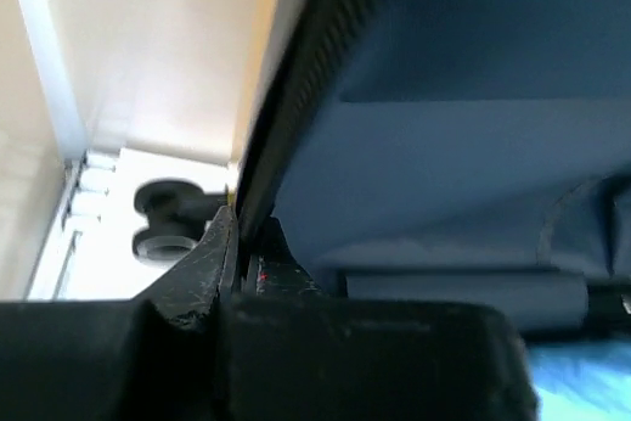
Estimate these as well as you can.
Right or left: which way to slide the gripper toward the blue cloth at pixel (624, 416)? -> right
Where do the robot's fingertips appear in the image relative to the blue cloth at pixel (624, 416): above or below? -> above
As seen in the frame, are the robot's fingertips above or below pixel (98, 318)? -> above
